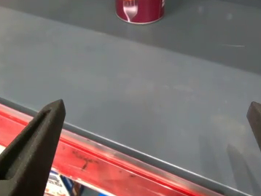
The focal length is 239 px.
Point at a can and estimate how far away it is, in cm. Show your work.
Pixel: (140, 3)
Edge pixels: (115, 4), (164, 4)
Apparent size = 164 - 115 = 49 px
Physical size: about 5.6 cm
Distance = focal length * physical size / apparent size = 239 * 5.6 / 49 = 27.3 cm
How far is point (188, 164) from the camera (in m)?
0.16
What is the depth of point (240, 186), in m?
0.15
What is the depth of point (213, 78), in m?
0.21
